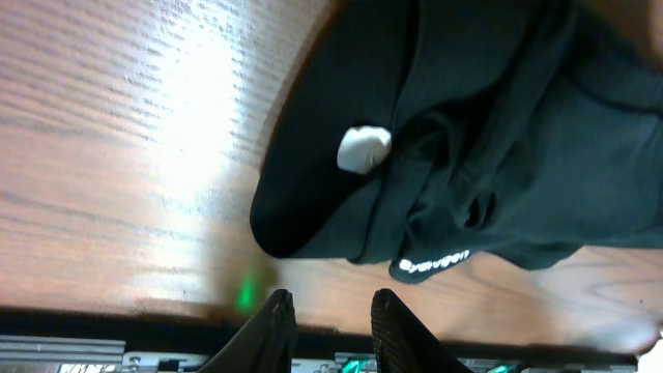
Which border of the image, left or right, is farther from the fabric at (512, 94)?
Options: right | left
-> left
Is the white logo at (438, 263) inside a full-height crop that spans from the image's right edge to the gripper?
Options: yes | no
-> yes
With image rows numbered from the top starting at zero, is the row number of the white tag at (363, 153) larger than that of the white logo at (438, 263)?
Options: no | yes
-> no
